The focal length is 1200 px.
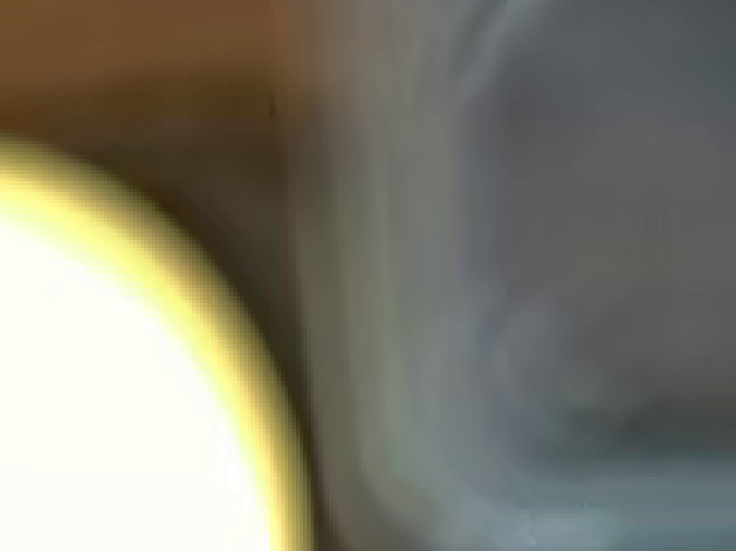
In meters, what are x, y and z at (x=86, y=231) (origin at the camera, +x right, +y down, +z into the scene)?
(-0.062, -0.010, 0.261)

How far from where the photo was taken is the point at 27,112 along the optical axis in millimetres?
289

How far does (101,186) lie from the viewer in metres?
0.282

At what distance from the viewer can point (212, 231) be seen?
0.905ft

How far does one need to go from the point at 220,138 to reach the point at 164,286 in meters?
0.042

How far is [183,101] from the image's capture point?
0.282 metres

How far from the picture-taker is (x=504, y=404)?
0.260 m

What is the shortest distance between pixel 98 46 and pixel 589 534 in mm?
160

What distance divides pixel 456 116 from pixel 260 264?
0.055 m

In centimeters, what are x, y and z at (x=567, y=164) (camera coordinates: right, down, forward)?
(4.2, -2.4, 26.4)

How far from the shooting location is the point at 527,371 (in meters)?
0.260

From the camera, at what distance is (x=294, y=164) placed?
0.274 meters

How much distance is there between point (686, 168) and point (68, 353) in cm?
14.3

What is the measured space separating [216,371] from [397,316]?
0.136 ft

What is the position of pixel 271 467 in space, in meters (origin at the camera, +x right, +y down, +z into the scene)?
(-0.021, 0.041, 0.257)

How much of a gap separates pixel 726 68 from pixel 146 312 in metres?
0.135

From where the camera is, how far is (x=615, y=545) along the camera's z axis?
256mm

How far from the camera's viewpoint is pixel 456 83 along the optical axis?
0.270 metres
